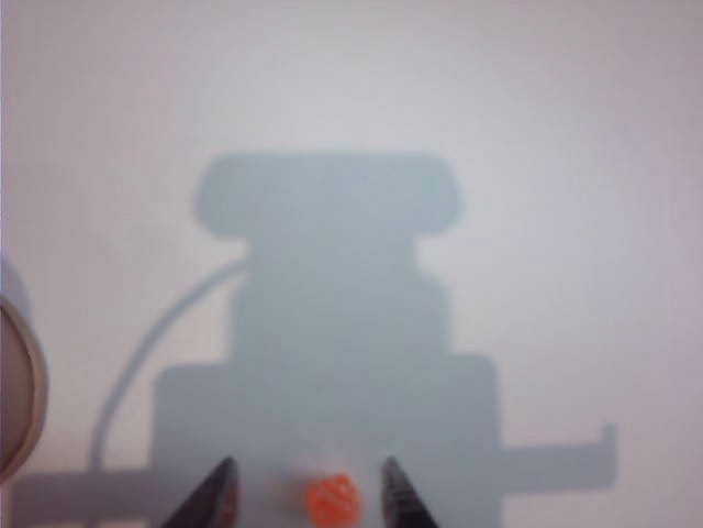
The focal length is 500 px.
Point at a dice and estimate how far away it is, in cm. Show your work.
Position in the image: (331, 499)
Endpoints: (303, 506), (360, 498)
Apparent size = √((360 - 303)² + (506 - 498)²) = 58 px
Physical size ≈ 1.8 cm
Depth = focal length · physical size / apparent size = 500 · 1.8 / 58 = 15.5 cm
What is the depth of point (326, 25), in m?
0.17
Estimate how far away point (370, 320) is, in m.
0.16
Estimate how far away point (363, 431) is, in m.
0.16
